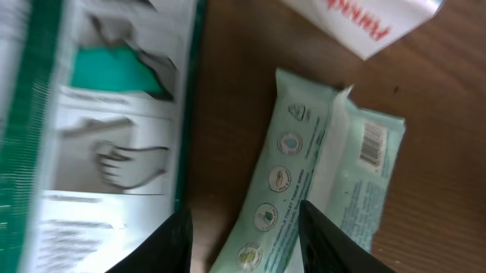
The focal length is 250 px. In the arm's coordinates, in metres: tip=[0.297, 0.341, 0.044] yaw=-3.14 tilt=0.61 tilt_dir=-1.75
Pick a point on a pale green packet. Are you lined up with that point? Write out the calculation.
Pale green packet: at (259, 246)
Going straight down, the gripper lands at: (230, 209)
Gap right in the picture ≈ 0.014 m
Gap up in the picture ≈ -0.017 m
Picture right, in the arm's axes = (cos(yaw), sin(yaw)) = (cos(-3.14), sin(-3.14)) = (-1.000, -0.002)
Picture up, in the arm's axes = (-sin(yaw), cos(yaw)) = (0.002, -1.000)
Move = gap right · picture right + gap up · picture up = 0.014 · (-1.000, -0.002) + (-0.017) · (0.002, -1.000) = (-0.014, 0.017) m
Goal = tip + move = (0.297, 0.341) + (-0.014, 0.017) = (0.283, 0.358) m
Distance to move = √((-0.014)² + 0.017²) = 0.022 m
Lined up (within 0.02 m)? 0.022 ≥ 0.02, so no
